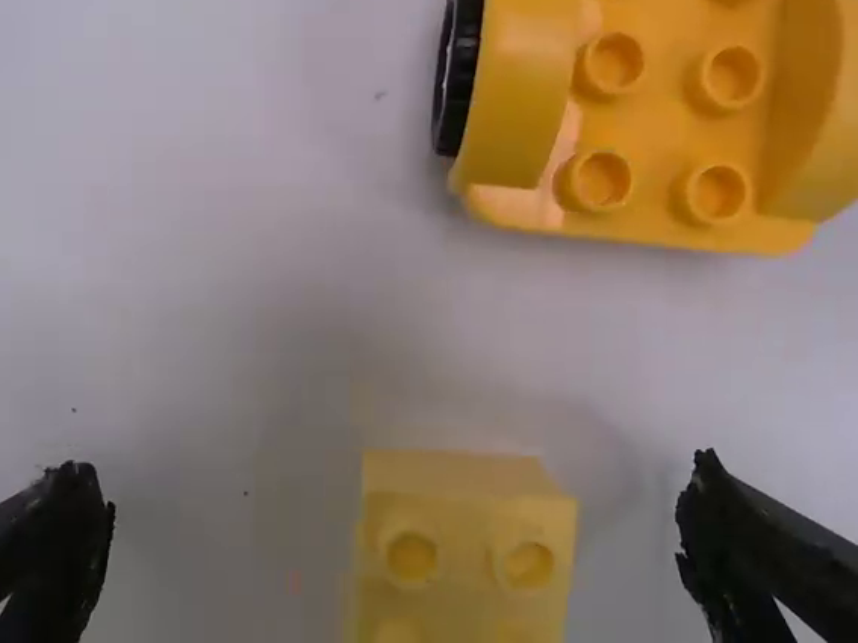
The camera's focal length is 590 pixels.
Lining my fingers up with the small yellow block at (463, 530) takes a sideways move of 0.011m right.
